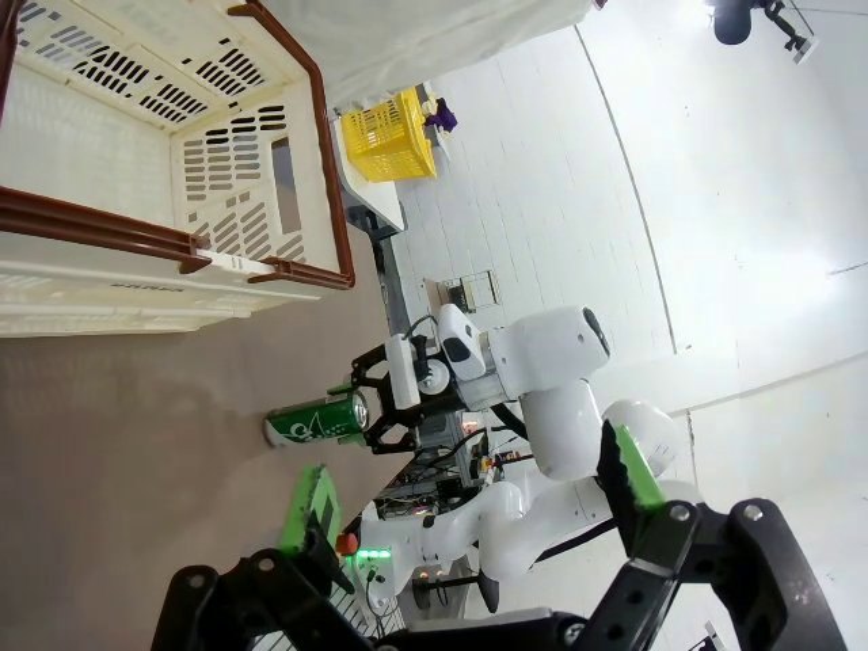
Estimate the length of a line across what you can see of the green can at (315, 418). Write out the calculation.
Physical span ≈ 4.8 cm
Edge pixels: (312, 401), (319, 439)
Span in the image = sqrt((319 - 312)^2 + (439 - 401)^2) = 39 px
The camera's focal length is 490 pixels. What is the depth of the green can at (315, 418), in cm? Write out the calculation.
Depth = focal length * physical span / span in the image = 490 * 4.8 / 39 = 60.3 cm
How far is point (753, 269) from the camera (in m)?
3.438
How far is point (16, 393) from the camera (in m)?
0.267
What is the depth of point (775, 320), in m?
3.401
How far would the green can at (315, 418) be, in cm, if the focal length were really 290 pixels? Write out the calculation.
Depth = focal length * physical span / span in the image = 290 * 4.8 / 39 = 35.7 cm
